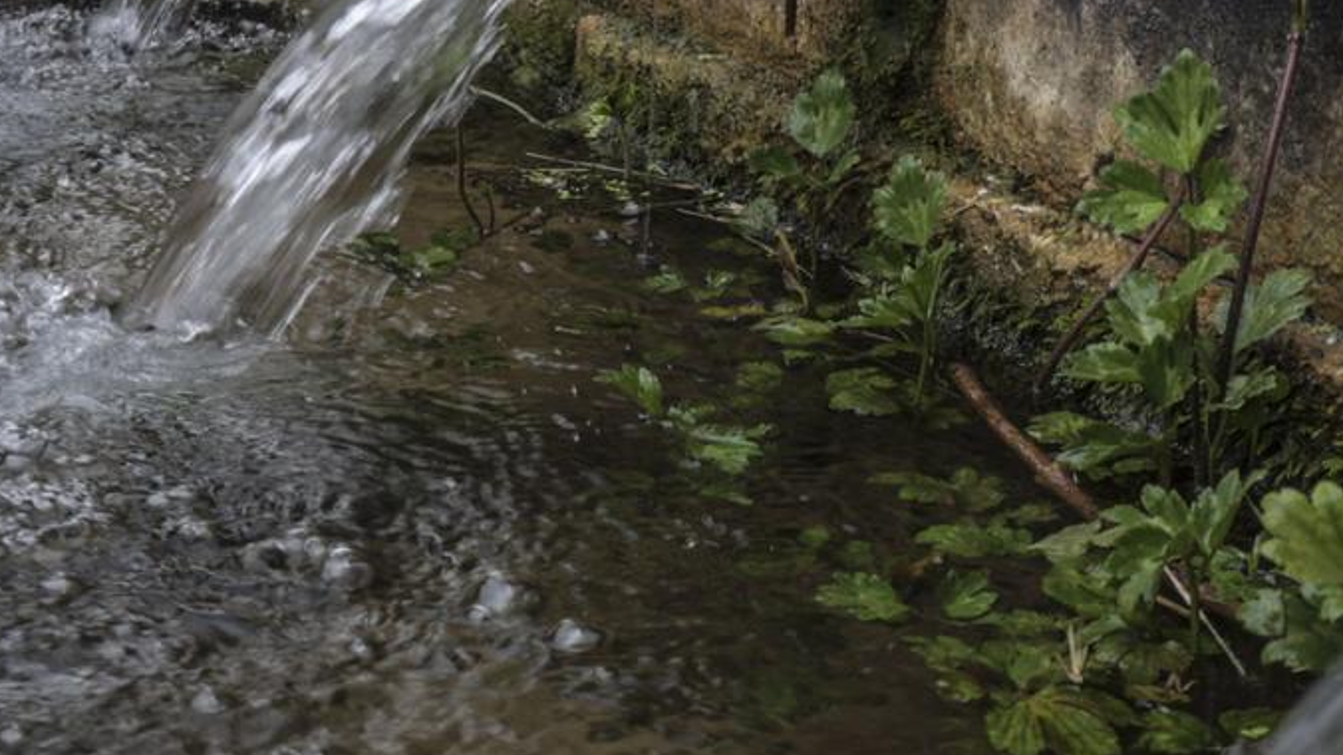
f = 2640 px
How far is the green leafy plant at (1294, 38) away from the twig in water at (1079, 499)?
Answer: 0.201 metres.
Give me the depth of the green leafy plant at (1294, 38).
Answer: 1.008 metres.
